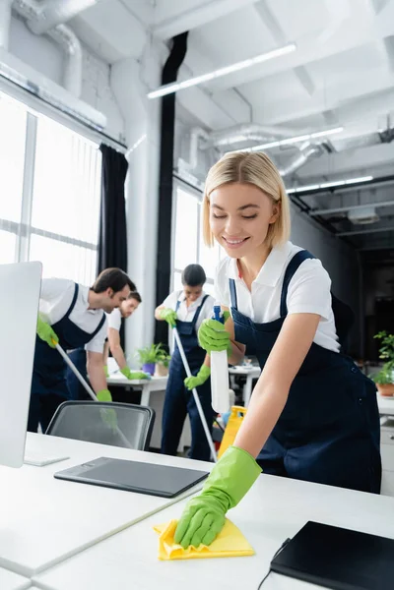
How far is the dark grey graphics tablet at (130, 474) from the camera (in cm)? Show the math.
Edges: (54, 475), (208, 473)
Real span ≈ 36.5 cm
Span in the image = √((208 − 54)² + (475 − 473)²) = 154 px
Focal length ≈ 460 px
Depth = focal length × real span / span in the image = 460 × 36.5 / 154 = 109.0 cm
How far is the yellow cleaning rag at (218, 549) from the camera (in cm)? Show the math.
Edges: (157, 552), (252, 547)
Real span ≈ 14.7 cm
Span in the image = √((252 − 157)² + (552 − 547)²) = 95 px
Depth = focal length × real span / span in the image = 460 × 14.7 / 95 = 71.2 cm
